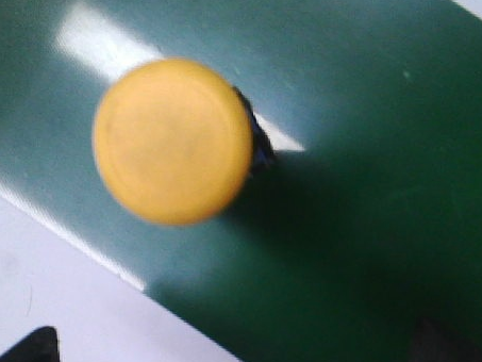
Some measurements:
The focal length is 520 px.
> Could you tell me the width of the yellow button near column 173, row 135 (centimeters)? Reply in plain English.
From the image, the width of the yellow button near column 173, row 135 is estimated at 2.9 cm.
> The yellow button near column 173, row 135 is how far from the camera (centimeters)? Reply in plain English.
From the lens, the yellow button near column 173, row 135 is about 9.4 cm away.
